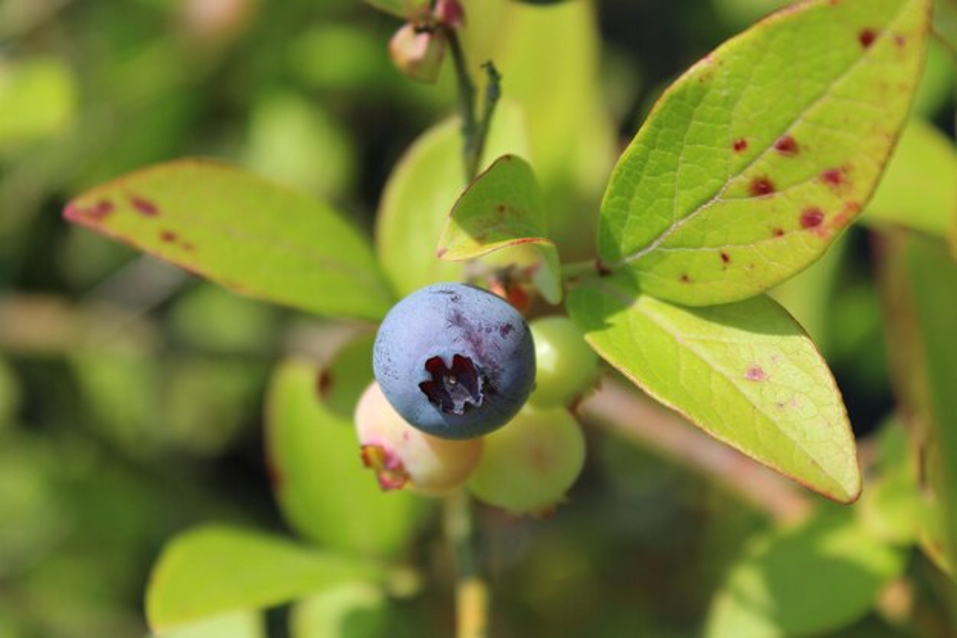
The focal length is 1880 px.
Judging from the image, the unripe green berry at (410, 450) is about 1.1 cm long.
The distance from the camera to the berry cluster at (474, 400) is 15.0 cm.
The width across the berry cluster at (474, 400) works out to 1.9 cm.
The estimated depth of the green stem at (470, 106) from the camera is 16.9 cm.
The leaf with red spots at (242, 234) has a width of 1.1 cm.
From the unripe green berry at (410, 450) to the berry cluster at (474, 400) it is 1.5 cm.
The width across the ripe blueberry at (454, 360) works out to 1.3 cm.
